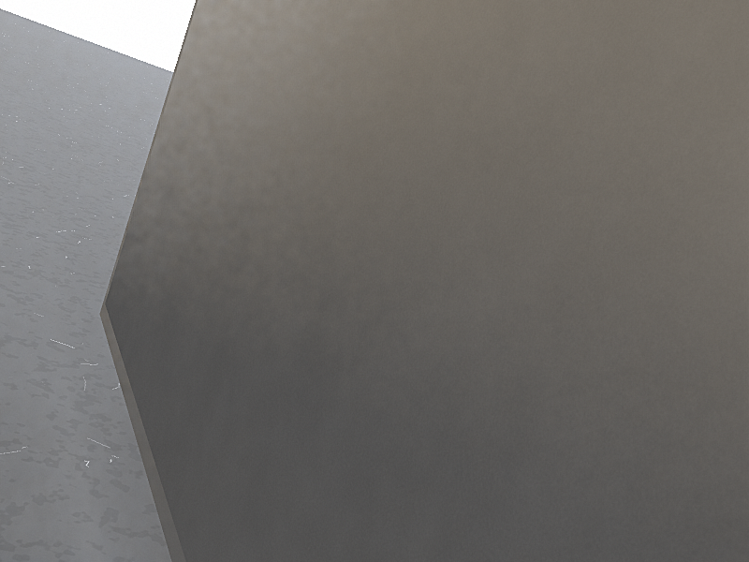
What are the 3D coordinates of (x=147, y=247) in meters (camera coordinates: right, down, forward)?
(-0.131, -0.019, 0.497)

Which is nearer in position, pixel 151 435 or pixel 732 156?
pixel 732 156

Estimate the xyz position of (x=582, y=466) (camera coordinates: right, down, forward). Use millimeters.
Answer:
(39, 35, 161)

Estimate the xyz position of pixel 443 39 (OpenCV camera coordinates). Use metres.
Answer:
(0.020, -0.068, 0.244)

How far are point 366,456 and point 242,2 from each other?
28.7 centimetres

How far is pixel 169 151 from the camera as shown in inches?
19.74

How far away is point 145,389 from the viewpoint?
435 millimetres

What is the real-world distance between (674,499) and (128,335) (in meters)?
0.397

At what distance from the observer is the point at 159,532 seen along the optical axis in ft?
1.629

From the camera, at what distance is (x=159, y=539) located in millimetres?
491

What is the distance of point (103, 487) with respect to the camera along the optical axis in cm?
52.0

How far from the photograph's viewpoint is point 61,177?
1.248m

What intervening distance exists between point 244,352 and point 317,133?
0.087m

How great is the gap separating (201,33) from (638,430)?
1.352 feet

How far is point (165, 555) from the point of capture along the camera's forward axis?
1.566ft

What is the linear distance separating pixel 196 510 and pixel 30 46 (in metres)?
2.912

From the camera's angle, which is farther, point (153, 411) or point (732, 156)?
point (153, 411)

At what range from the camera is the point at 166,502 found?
36.9 centimetres

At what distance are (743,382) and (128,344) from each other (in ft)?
1.323

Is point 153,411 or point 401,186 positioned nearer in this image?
point 401,186

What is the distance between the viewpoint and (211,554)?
0.310 metres

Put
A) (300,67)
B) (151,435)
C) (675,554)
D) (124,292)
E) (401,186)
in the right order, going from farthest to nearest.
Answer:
(124,292) > (151,435) > (300,67) > (401,186) > (675,554)

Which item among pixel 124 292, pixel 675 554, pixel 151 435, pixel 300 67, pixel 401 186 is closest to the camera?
pixel 675 554
